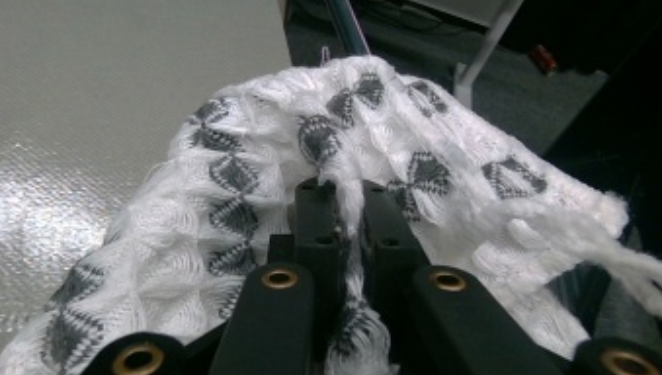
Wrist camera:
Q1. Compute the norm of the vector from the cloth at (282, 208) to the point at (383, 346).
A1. They're about 2.2 inches apart.

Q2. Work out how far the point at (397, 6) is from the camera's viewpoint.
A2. Roughly 72.7 inches.

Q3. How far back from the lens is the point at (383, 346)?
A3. Maybe 3.1 inches.

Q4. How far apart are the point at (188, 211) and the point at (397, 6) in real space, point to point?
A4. The distance is about 75.9 inches.

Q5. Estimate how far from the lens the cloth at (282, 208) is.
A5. Somewhere near 4.9 inches.

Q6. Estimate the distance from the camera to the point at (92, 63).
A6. Around 15.5 inches.

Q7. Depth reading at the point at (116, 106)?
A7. Its depth is about 14.6 inches.

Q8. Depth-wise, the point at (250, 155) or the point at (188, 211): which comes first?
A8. The point at (188, 211) sits closer.

